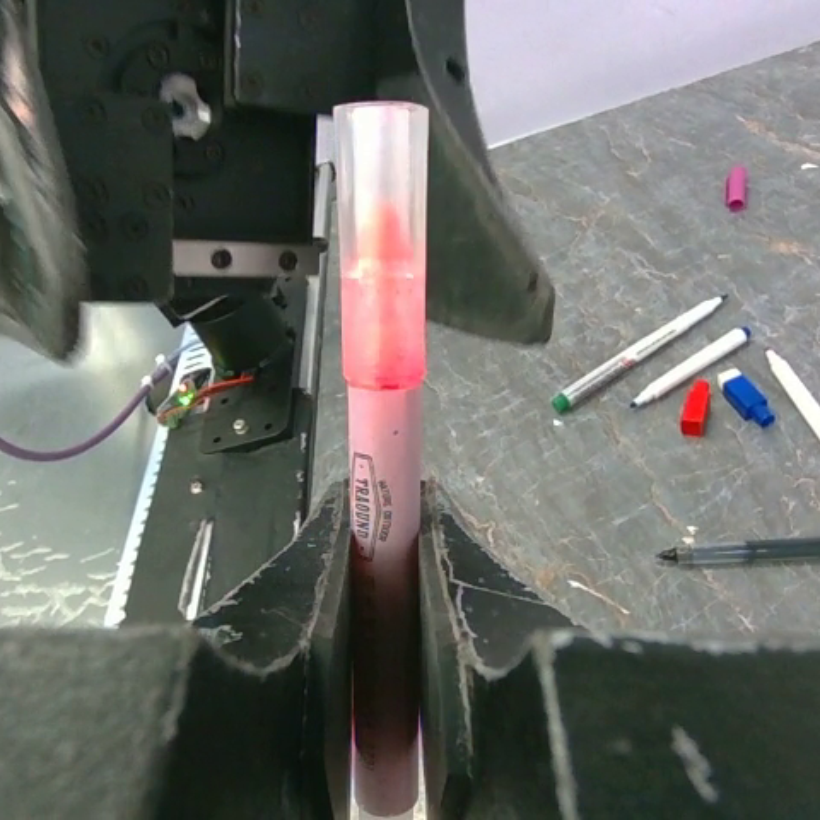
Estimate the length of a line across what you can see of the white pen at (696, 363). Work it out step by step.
Real span ≈ 8.5 cm
Endpoints: (631, 405), (749, 330)
Span in the image = √((749 - 631)² + (405 - 330)²) = 140 px
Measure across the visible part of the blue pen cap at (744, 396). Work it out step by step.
Real span ≈ 3.8 cm
Endpoints: (723, 372), (768, 424)
Span in the image = √((768 - 723)² + (424 - 372)²) = 69 px
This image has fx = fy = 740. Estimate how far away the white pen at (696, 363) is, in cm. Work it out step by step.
Depth = focal length × real span / span in the image = 740 × 8.5 / 140 = 44.9 cm
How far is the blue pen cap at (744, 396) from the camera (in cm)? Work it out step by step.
Depth = focal length × real span / span in the image = 740 × 3.8 / 69 = 40.8 cm
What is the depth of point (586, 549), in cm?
38.1
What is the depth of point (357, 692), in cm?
11.6
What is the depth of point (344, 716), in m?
0.108
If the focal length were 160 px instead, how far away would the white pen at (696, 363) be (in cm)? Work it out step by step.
Depth = focal length × real span / span in the image = 160 × 8.5 / 140 = 9.7 cm
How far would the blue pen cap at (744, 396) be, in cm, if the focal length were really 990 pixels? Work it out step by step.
Depth = focal length × real span / span in the image = 990 × 3.8 / 69 = 54.5 cm
